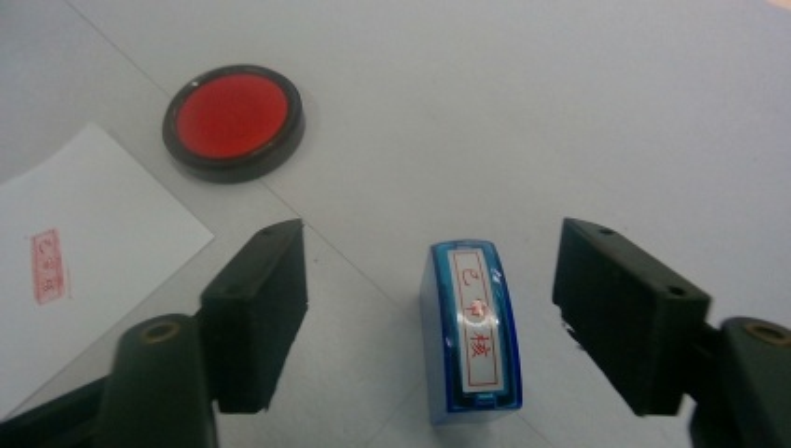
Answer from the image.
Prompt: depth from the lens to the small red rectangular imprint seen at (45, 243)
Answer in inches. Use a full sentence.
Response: From where the picture was taken, the small red rectangular imprint seen at (45, 243) is about 7.2 in away.

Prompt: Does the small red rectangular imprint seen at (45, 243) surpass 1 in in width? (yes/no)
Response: no

